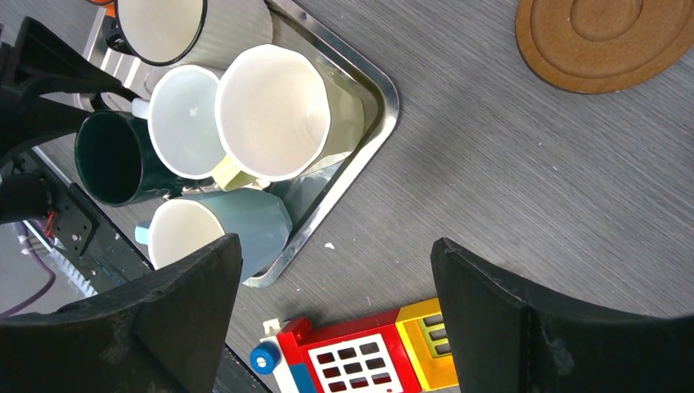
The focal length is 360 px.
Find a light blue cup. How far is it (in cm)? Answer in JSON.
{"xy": [244, 212], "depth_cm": 28.0}
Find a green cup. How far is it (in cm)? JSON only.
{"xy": [126, 176], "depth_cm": 36.0}
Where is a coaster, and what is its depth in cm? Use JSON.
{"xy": [596, 44], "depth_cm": 24.1}
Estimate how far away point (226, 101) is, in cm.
23.3
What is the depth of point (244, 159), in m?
0.23
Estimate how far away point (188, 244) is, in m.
0.28
